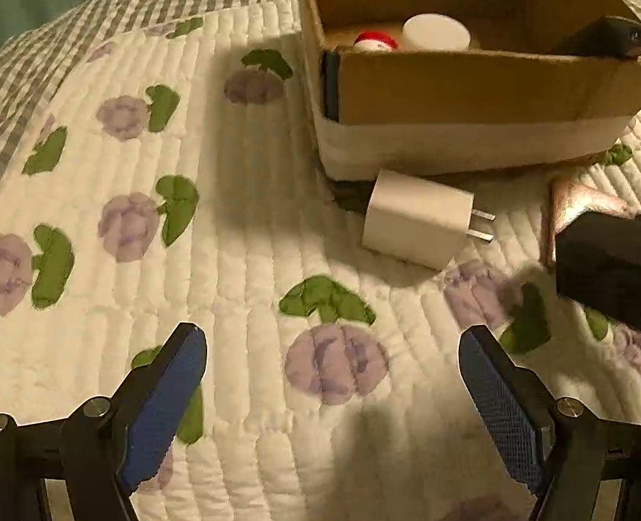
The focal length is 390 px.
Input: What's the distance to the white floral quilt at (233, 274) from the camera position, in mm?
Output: 195 mm
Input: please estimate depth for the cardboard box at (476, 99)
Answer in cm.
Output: 15.7 cm
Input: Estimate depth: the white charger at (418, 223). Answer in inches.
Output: 7.1 in
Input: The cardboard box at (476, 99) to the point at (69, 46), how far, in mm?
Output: 407 mm
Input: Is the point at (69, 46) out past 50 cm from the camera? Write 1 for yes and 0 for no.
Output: 0
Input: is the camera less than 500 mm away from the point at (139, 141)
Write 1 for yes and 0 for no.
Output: 1
